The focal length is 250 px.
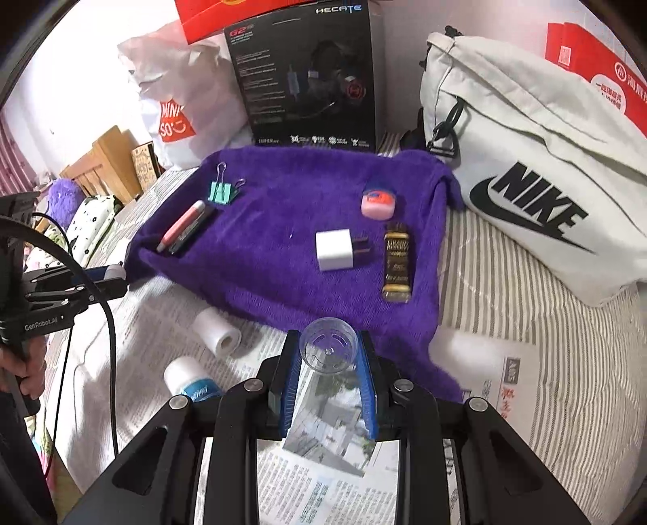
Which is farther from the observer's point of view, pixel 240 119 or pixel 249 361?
pixel 240 119

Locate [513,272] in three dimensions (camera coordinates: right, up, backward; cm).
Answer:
(18.1, 0.2, -19.5)

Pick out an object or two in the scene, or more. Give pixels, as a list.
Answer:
- clear cap [330,349]

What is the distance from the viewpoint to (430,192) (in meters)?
0.222

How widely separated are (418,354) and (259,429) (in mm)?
99

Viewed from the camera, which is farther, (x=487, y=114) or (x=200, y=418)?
(x=487, y=114)

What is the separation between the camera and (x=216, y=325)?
0.170 m

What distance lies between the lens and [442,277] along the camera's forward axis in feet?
0.671

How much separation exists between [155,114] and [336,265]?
429mm

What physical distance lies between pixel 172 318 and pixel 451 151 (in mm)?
324

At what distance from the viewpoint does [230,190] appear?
28.7 centimetres

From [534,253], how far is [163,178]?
623 millimetres

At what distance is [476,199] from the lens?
0.707 feet

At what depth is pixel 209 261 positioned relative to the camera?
0.241m

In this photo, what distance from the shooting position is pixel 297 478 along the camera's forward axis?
0.418ft

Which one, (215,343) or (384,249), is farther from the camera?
(384,249)

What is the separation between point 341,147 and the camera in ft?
1.102

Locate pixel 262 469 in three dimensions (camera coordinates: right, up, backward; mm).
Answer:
(-47, -138, -132)
